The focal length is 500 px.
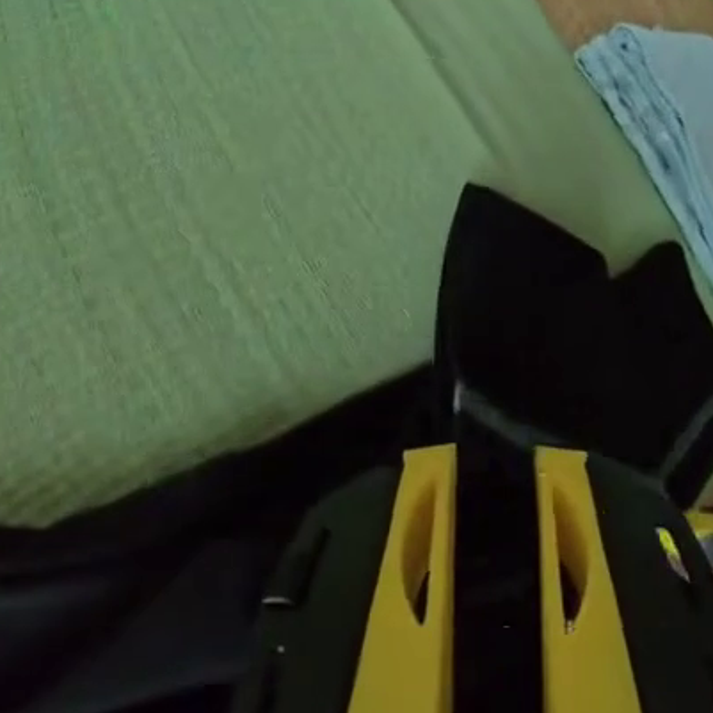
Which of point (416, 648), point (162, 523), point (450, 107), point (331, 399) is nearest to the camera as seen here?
point (416, 648)

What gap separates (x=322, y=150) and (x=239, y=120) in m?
0.057

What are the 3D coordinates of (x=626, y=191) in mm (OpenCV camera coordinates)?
(255, -178, 442)

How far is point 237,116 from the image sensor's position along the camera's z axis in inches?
12.08

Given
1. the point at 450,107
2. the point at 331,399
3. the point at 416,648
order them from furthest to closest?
the point at 450,107 > the point at 331,399 > the point at 416,648

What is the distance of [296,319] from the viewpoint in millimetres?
281

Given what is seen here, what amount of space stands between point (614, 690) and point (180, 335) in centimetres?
24.8

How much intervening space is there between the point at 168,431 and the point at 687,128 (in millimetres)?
559

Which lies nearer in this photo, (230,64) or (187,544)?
(187,544)

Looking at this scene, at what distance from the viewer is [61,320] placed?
24.0cm

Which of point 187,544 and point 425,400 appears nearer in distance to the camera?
point 187,544

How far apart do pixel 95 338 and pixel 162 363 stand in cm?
3.8

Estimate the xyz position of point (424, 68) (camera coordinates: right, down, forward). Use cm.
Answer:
(4.1, -23.6, 38.0)

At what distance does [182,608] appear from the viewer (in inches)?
7.24

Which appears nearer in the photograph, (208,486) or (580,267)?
(208,486)

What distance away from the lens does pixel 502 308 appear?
314 mm

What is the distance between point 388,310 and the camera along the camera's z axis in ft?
0.994

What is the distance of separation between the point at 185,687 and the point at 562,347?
0.296 m

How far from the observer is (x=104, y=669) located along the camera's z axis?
0.170 metres

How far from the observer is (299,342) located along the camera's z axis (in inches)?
10.93

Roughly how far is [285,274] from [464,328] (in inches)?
4.33

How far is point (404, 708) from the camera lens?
5.9 cm

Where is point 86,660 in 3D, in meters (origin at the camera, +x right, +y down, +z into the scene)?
(-0.122, 0.115, 0.172)
